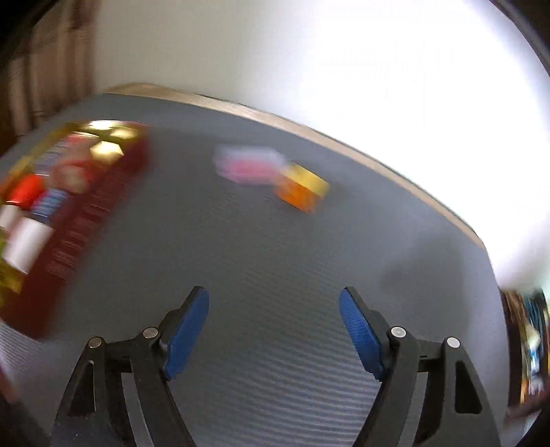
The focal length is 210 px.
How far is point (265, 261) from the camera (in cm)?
17.7
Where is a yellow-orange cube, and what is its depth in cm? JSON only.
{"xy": [303, 191], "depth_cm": 21.4}
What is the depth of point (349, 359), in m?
0.138
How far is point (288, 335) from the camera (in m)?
0.141
